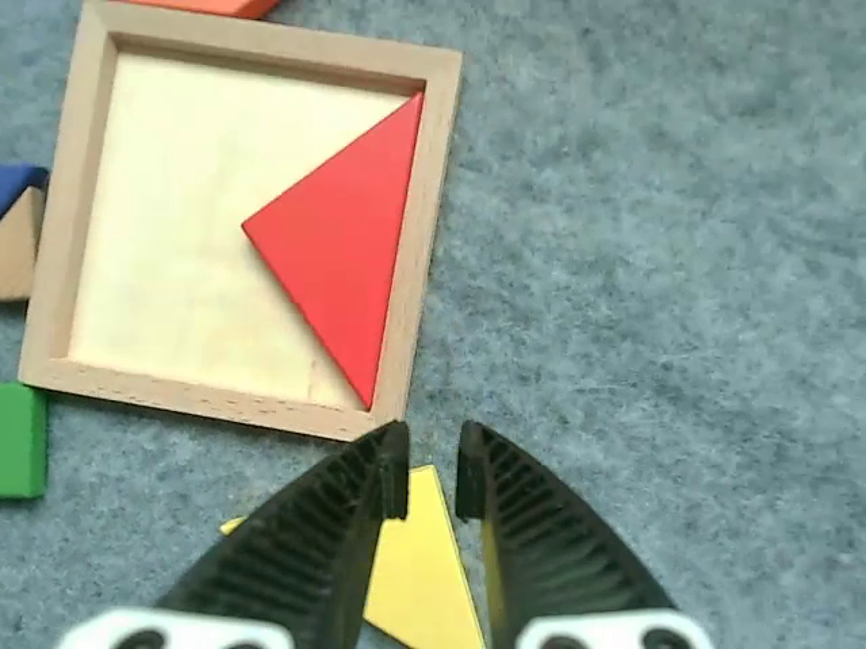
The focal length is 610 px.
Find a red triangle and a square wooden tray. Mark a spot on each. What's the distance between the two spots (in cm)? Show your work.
Red triangle: at (326, 235), depth: about 18.5 cm
Square wooden tray: at (196, 115), depth: about 19.7 cm
Offset in the image plane: about 5.9 cm
Depth offset = 19.7 - 18.5 = 1.2 cm
Distance = sqrt(offset in the image plane^2 + depth offset^2) = sqrt(5.9^2 + 1.2^2) = 6.0 cm
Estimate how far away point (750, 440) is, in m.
0.18
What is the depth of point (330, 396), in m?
0.19
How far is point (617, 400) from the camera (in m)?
0.19
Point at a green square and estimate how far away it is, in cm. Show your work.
Pixel: (22, 404)
Edge pixels: (23, 386), (23, 496)
Size in pixels = 496 - 386 = 110 px
Physical size: about 3.4 cm
Distance = focal length * physical size / size in pixels = 610 * 3.4 / 110 = 18.9 cm
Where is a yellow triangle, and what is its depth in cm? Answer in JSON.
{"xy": [420, 598], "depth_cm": 18.1}
